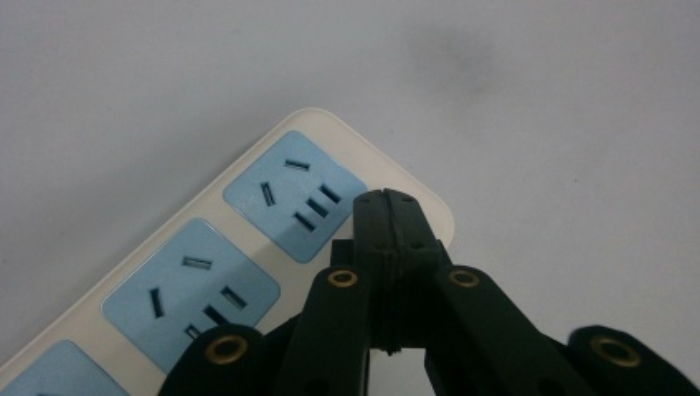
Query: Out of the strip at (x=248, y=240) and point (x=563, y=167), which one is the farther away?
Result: point (x=563, y=167)
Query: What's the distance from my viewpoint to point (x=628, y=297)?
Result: about 155 millimetres
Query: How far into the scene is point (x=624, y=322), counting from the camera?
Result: about 151 millimetres
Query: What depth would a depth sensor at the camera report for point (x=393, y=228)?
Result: about 85 millimetres
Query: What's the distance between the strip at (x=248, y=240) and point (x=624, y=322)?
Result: about 159 millimetres
